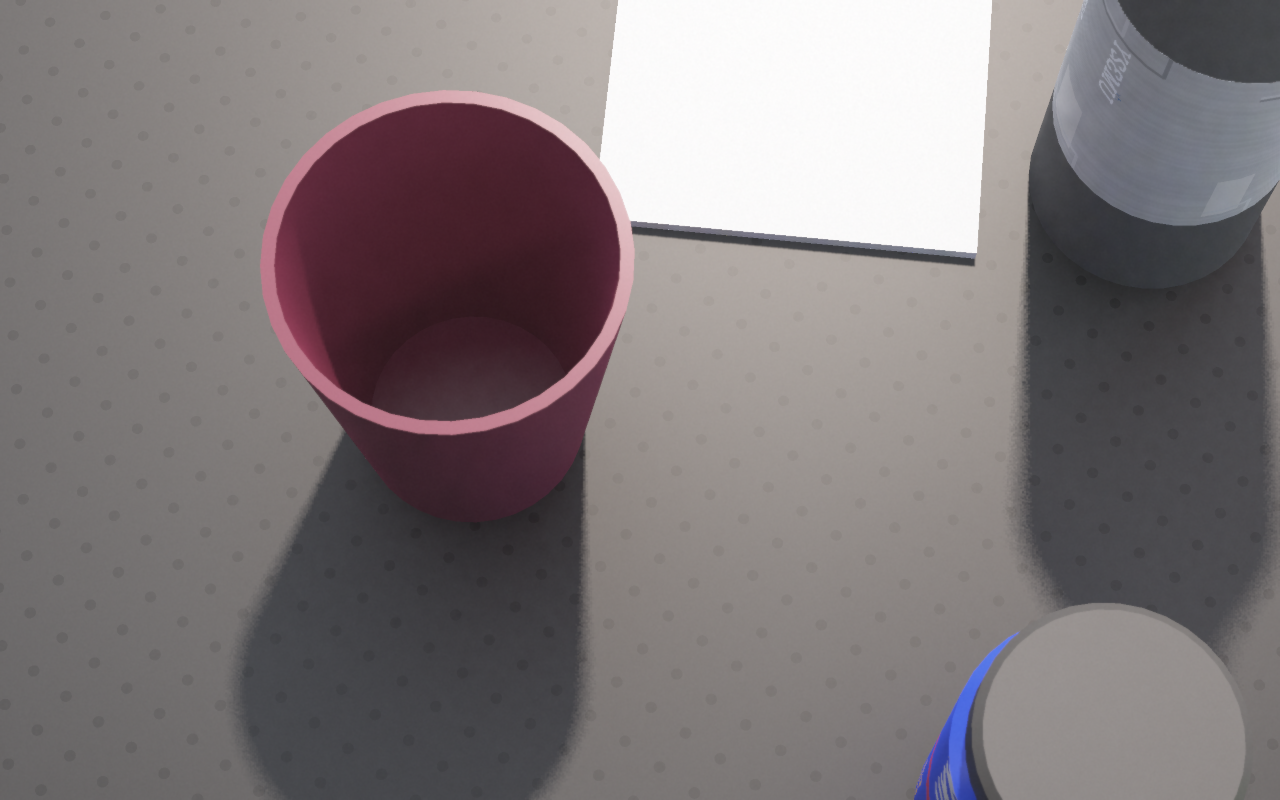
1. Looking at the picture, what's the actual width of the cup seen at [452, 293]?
Something like 7.9 cm.
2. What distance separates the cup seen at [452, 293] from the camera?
64.3 cm, roughly.
